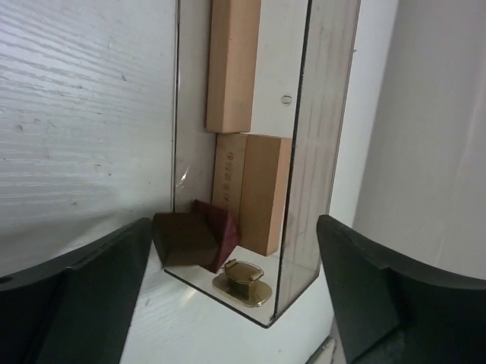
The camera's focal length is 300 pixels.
- brass latch position in the image: (243,283)
